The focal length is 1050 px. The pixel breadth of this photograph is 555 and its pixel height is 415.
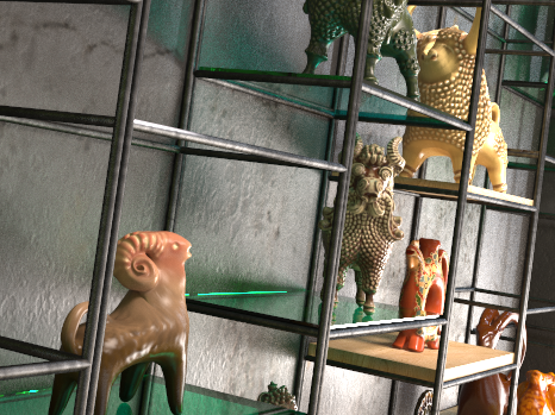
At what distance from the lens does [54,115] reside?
100 cm

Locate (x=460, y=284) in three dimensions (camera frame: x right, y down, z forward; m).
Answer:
(0.47, 0.20, 2.76)

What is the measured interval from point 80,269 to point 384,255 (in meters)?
0.49

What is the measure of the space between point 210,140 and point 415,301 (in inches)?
41.2

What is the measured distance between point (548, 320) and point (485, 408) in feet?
2.89

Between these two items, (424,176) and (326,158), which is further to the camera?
(424,176)

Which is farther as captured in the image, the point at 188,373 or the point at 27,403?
the point at 188,373

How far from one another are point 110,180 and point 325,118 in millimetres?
1029

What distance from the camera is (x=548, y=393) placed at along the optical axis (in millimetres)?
2972

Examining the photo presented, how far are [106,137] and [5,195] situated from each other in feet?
0.61

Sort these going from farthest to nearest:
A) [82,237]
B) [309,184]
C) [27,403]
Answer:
[309,184] > [82,237] > [27,403]

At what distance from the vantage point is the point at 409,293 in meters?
2.05

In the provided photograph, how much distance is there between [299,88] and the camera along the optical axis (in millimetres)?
1587

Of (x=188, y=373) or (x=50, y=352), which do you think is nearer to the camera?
(x=50, y=352)

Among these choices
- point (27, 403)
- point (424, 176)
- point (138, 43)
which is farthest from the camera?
point (424, 176)

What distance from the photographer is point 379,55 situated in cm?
159

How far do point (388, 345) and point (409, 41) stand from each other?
2.24 feet

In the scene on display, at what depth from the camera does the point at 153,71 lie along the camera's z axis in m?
1.45

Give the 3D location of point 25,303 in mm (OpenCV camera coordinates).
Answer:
(-306, 117, 1278)

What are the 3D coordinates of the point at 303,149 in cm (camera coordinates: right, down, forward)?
(5, -10, 188)

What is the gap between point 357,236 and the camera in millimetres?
1611

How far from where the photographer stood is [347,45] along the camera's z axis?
6.45 feet

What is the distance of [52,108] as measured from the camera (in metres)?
1.28
